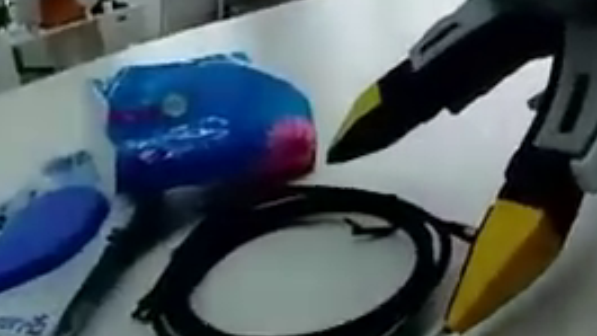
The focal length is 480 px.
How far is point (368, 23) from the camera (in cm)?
79.5
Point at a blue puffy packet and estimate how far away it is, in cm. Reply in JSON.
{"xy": [210, 118], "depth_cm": 29.6}
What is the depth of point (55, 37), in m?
3.015
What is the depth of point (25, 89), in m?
0.889
